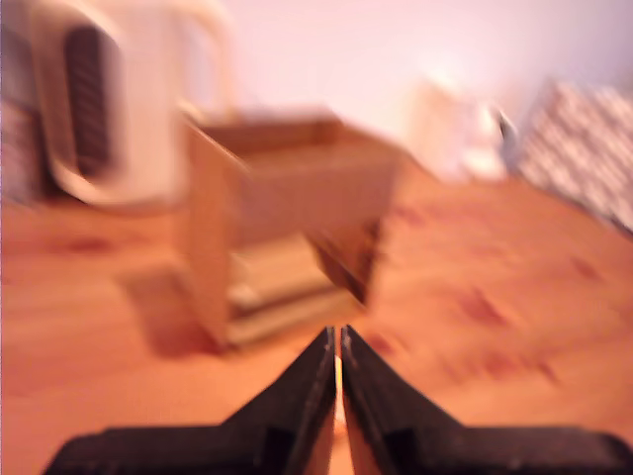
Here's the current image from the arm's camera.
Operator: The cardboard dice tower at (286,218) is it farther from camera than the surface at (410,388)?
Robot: Yes.
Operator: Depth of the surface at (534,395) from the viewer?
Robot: 0.372 m.
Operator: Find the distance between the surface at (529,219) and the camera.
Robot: 0.676 m.
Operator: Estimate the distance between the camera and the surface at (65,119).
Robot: 0.500 m.
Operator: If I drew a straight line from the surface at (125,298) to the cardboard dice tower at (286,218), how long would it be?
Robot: 0.197 m.
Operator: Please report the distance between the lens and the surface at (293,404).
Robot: 0.084 m.
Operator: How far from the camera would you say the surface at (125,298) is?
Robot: 0.422 m.
